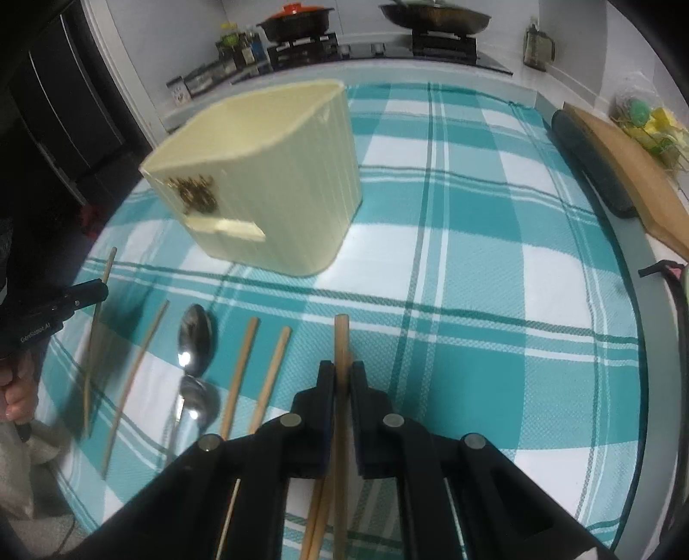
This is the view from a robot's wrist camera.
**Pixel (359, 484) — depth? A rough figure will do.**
14 cm.

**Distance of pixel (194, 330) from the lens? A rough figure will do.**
19 cm.

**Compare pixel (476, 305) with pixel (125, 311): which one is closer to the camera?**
Pixel (476, 305).

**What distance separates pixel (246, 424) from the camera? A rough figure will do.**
17 cm.

